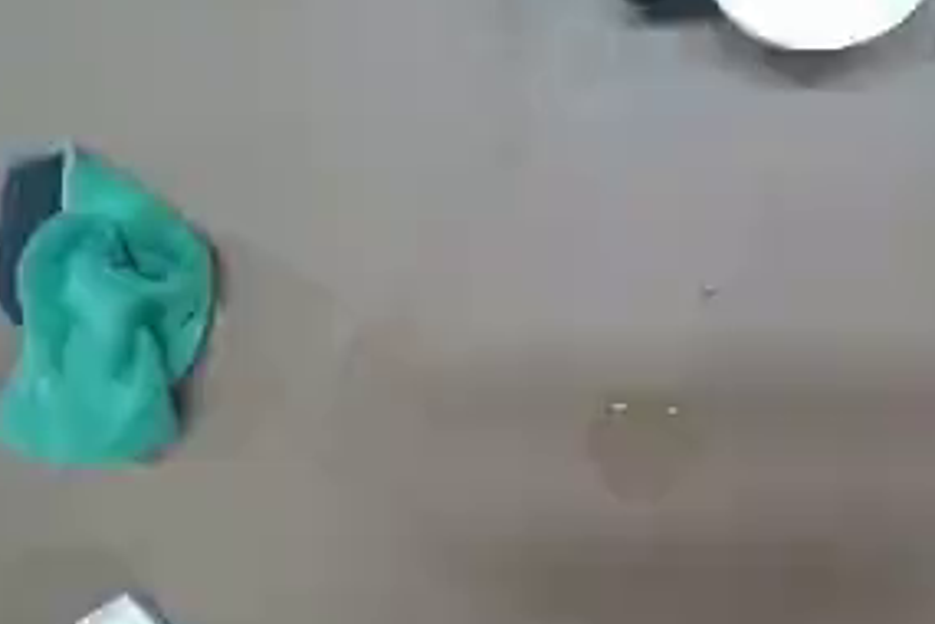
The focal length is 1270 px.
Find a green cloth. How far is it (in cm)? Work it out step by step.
Position in the image: (113, 277)
Edges: (63, 464), (144, 190)
Size in pixels = √((144 − 63)² + (464 − 190)²) = 286 px
Actual size ≈ 12.7 cm
Depth = focal length × actual size / size in pixels = 1270 × 12.7 / 286 = 56.4 cm
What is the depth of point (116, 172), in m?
0.570
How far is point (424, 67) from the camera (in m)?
0.557
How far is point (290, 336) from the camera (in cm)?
58.3
